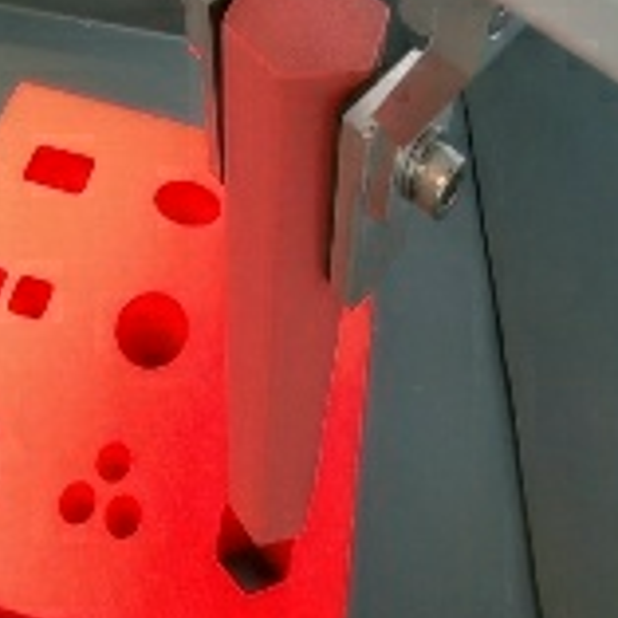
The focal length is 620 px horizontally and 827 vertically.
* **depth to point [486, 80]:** 503 mm.
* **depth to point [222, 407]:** 288 mm.
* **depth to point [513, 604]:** 320 mm.
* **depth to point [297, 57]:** 116 mm.
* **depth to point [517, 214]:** 427 mm.
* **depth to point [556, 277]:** 386 mm.
